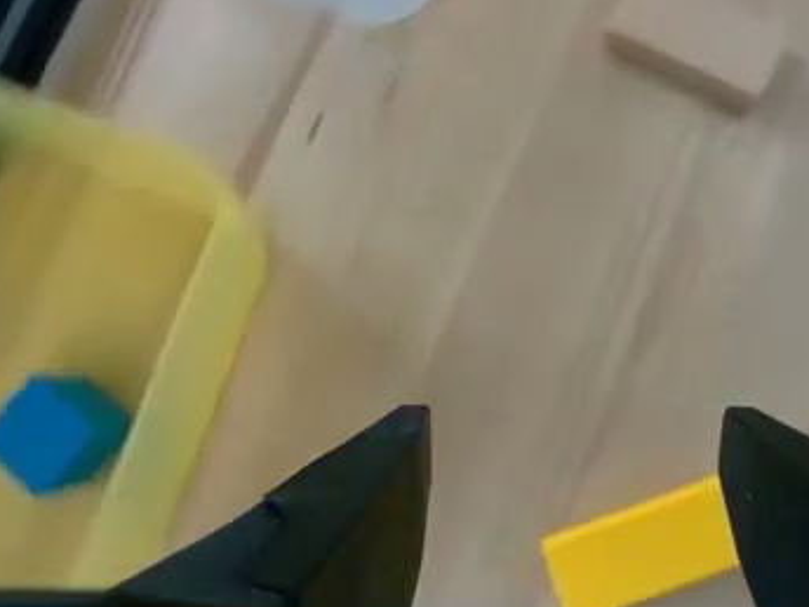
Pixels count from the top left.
If this photo were flipped upside down, would the blue cube @ (x=52, y=431) appear above the yellow bar? No
Which side of the yellow bar is the inner side, facing the blue cube @ (x=52, y=431), in the image, left or right? Left
Swinging the camera to the left, is the yellow bar lost from view earlier or later than the middle of the current shot? Earlier
